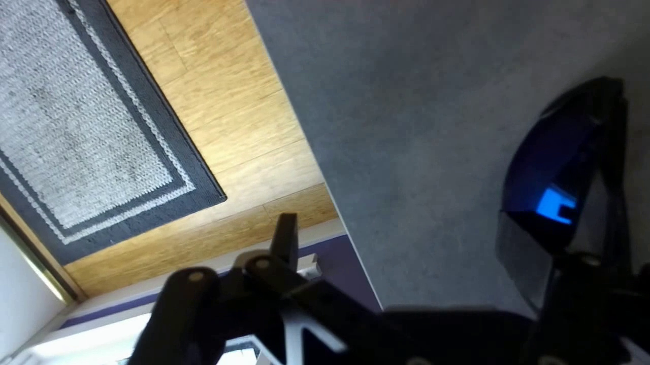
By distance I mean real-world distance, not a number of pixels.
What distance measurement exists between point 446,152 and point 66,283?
1.667 metres

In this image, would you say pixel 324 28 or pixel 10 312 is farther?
pixel 10 312

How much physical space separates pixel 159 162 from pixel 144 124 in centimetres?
11.9

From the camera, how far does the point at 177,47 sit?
0.971 meters

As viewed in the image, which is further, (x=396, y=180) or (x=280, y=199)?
(x=280, y=199)

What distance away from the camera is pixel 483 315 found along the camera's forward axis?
9.5 cm

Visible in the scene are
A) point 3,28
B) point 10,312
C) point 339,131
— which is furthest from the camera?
point 10,312

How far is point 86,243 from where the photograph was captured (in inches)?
51.68

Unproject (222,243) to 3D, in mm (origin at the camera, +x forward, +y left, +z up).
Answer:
(1212, 345, -190)

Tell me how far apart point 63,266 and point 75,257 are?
83mm

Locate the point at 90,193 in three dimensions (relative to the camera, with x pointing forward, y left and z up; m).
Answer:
(1.215, 0.774, -0.030)

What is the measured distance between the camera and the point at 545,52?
0.149m

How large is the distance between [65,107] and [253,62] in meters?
0.603

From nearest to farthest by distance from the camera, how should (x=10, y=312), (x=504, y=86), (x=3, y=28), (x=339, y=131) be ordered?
(x=504, y=86), (x=339, y=131), (x=3, y=28), (x=10, y=312)

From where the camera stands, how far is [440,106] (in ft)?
0.539

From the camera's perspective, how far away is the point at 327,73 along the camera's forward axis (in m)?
0.166

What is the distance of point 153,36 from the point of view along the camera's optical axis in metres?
0.969

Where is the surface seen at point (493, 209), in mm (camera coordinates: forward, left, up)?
(180, -80, -12)

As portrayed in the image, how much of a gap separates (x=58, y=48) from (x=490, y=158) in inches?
48.79

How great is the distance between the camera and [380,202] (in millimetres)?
189

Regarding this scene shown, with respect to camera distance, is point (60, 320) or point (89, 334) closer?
point (89, 334)

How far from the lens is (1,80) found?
110.0cm

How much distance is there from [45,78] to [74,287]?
793 millimetres
